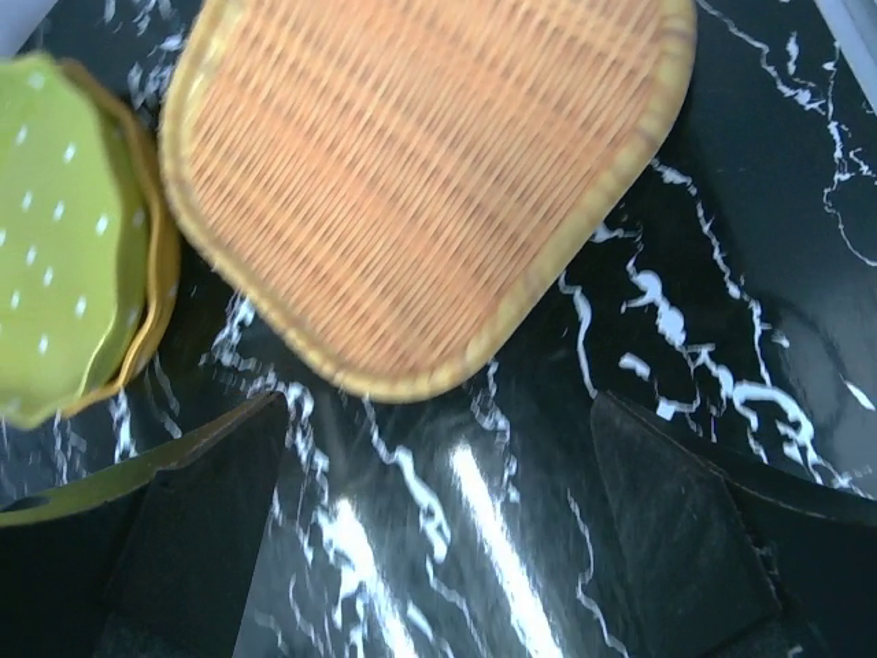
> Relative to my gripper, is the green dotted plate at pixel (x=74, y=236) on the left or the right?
Should be left.
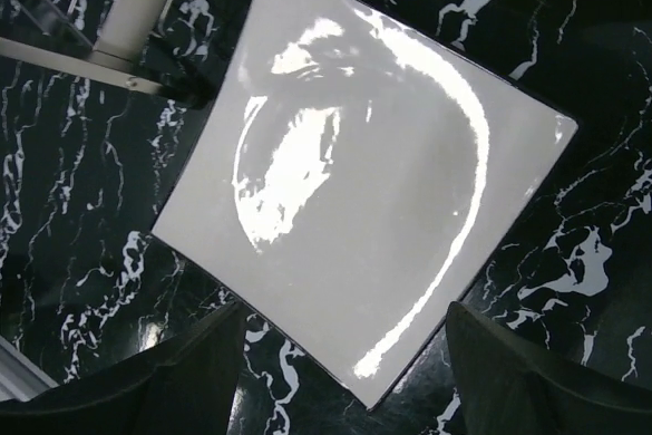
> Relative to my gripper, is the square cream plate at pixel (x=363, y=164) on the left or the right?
Should be right.
